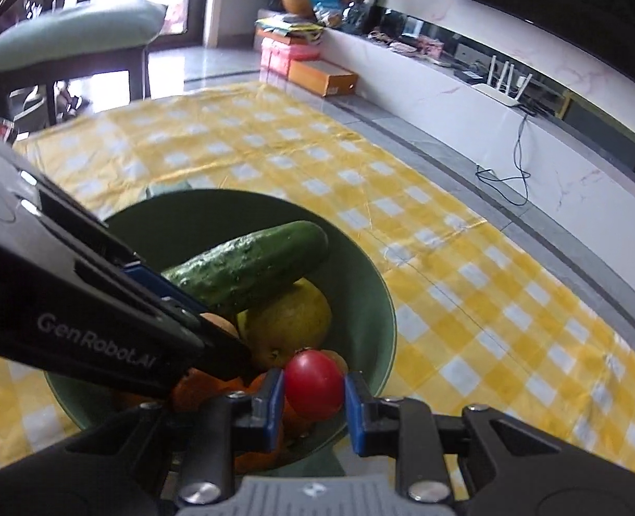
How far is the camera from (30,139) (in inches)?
17.32

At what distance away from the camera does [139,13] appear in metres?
0.692

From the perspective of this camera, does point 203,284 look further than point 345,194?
No

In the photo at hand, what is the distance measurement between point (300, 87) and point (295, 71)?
115 mm

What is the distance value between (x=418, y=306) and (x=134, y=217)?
0.239 meters

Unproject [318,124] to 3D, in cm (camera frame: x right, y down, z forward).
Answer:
(0.2, -20.4, 57.3)

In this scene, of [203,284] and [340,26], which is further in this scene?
[340,26]

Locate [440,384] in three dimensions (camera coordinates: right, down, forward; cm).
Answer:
(9.4, 9.5, 27.6)

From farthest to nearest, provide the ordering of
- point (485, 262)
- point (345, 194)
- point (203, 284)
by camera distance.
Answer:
1. point (345, 194)
2. point (485, 262)
3. point (203, 284)

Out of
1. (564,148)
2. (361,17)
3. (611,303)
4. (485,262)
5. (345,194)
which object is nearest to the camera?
(485,262)

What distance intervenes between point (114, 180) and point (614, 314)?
56.24 inches

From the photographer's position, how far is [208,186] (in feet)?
1.332

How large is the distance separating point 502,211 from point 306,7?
5.240ft

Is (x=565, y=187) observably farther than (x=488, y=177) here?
No

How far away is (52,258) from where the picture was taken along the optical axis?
2.40 inches

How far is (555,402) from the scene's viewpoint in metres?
0.277

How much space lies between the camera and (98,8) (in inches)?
27.04

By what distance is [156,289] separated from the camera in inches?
6.05

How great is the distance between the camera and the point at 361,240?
383 millimetres

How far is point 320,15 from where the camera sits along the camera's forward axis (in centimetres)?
191.0

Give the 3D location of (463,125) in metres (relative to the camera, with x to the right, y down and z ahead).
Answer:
(0.629, -0.583, 1.553)

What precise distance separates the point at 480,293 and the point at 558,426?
5.93 inches

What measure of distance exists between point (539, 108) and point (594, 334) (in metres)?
1.511
